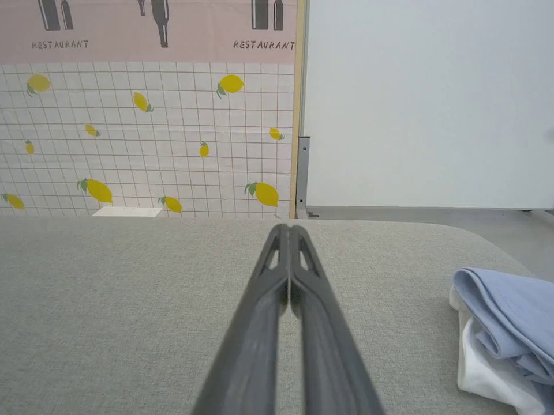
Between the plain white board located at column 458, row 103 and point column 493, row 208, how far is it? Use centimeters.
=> Estimated: 51.3 centimeters.
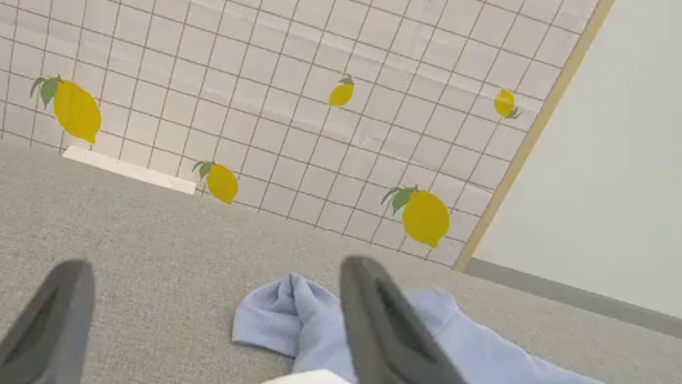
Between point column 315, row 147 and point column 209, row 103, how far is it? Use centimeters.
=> Estimated: 18.2 centimeters.
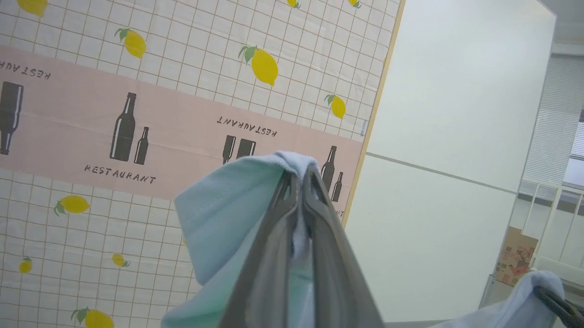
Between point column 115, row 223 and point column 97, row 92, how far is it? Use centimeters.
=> Estimated: 36.6 centimeters.
